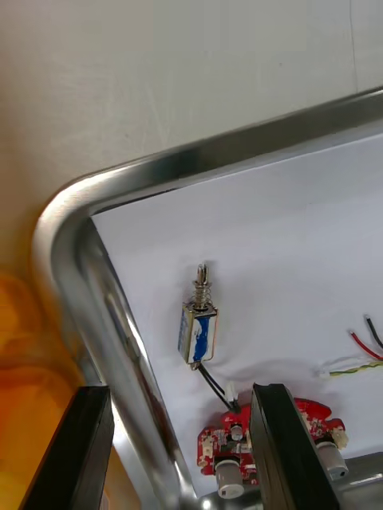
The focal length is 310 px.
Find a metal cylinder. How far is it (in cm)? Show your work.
Position in the image: (229, 476)
Opposite edges: (217, 480), (241, 477)
Size in pixels = sqrt((241 - 217)^2 + (480 - 477)^2) = 24 px
Actual size ≈ 1.5 cm
Depth = focal length * actual size / size in pixels = 310 * 1.5 / 24 = 19.4 cm
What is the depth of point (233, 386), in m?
0.19
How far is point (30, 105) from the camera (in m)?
0.14
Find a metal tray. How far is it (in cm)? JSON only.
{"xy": [71, 268], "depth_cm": 14.1}
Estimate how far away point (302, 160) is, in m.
0.15
